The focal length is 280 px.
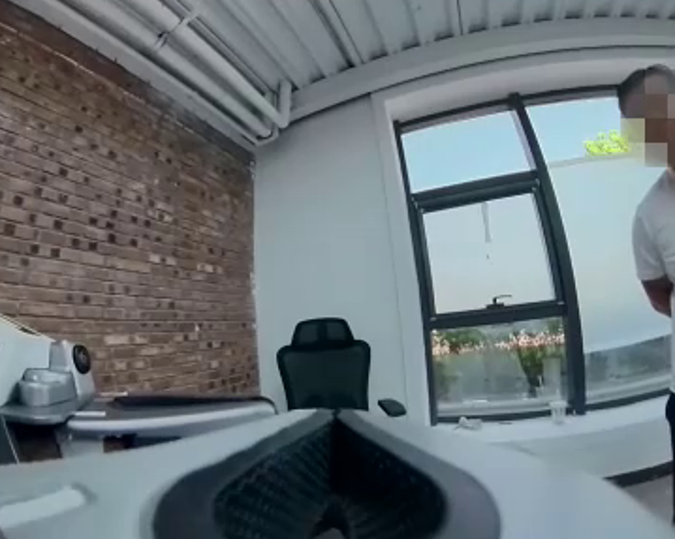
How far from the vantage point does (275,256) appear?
198.1cm

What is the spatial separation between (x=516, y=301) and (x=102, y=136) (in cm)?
244.6

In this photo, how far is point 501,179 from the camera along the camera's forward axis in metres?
1.661

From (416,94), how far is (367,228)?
1.016 metres

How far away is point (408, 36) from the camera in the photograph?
1.576 metres

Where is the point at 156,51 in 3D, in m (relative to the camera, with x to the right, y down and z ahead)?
(-0.926, -1.124, 1.097)

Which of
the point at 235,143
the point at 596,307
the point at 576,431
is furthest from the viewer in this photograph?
the point at 235,143

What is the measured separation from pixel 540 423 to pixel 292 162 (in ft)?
7.850

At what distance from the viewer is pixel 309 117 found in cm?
206.2

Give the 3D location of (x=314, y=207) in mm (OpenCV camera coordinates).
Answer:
(-155, -427, 1912)

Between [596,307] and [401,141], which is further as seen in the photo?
[401,141]

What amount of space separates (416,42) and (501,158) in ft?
3.291

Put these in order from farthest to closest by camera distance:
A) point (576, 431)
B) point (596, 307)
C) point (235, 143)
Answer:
point (235, 143) → point (596, 307) → point (576, 431)

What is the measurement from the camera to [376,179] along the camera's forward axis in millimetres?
1766

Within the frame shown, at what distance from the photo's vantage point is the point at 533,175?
5.167ft

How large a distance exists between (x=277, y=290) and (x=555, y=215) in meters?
1.882

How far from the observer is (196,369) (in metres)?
1.438

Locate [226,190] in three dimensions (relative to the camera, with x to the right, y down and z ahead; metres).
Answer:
(-0.771, -0.551, 1.859)

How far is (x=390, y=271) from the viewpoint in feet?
5.406

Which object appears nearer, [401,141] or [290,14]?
[290,14]

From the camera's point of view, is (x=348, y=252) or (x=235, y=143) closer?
(x=348, y=252)

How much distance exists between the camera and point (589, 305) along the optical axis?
1368 millimetres

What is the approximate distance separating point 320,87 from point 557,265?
2036mm
